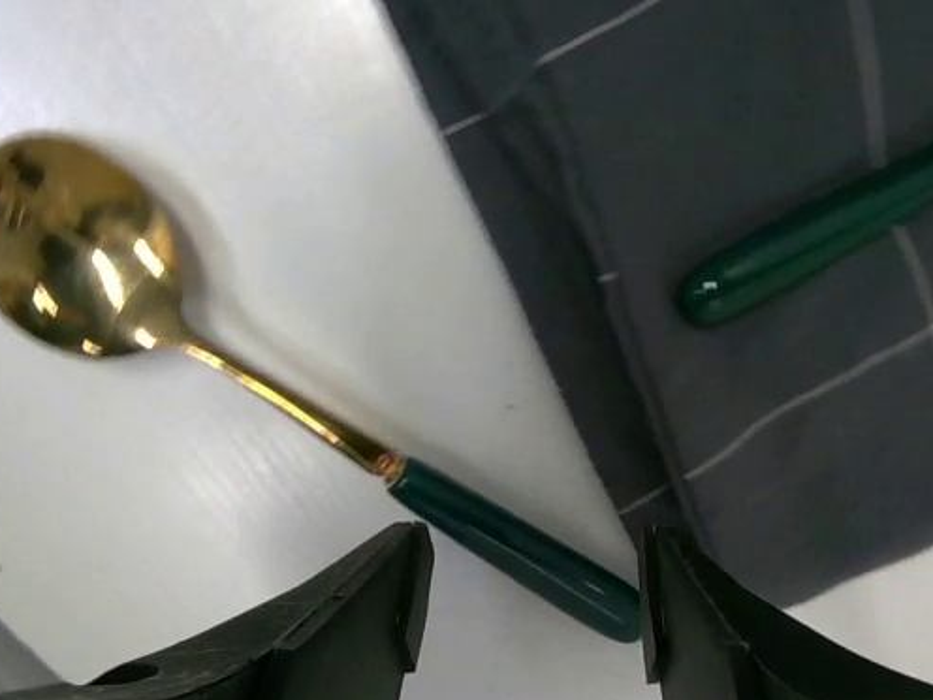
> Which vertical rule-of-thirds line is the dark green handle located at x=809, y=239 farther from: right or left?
left
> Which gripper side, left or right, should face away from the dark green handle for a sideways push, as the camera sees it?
left
